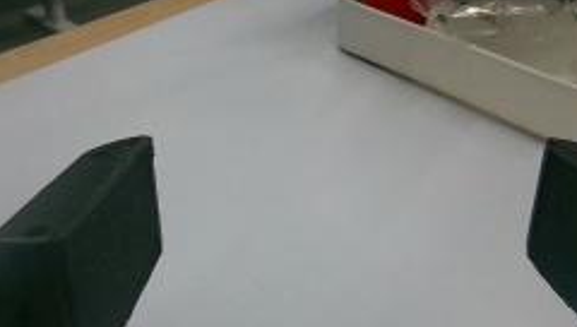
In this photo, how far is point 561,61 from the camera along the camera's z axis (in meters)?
0.456

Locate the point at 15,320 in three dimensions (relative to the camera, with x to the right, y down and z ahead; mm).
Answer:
(-38, 22, 72)

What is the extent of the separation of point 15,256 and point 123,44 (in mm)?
400

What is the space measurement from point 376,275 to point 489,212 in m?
0.093

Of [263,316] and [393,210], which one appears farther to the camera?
[393,210]

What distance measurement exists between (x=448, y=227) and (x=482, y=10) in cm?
21.5

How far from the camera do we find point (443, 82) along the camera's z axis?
404 mm

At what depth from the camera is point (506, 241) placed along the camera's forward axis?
0.295 m

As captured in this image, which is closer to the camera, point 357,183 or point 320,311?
point 320,311

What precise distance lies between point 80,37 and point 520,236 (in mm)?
388

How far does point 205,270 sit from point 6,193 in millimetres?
126

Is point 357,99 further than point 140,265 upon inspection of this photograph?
Yes

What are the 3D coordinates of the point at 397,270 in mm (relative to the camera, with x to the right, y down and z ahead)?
(58, 57, 273)

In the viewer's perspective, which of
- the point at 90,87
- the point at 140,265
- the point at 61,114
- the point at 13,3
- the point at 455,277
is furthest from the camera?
the point at 13,3

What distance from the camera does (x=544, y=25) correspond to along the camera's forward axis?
44.6 cm

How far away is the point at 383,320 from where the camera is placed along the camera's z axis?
0.248 m

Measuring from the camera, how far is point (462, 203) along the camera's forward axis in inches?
12.52

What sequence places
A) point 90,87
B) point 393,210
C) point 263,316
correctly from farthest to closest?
1. point 90,87
2. point 393,210
3. point 263,316

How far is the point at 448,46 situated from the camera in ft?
1.256

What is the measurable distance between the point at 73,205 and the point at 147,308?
0.181 metres

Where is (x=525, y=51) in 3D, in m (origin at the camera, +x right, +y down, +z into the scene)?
(0.212, -0.100, 0.462)

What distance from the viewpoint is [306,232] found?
290 millimetres

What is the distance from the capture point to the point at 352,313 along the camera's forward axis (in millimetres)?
250
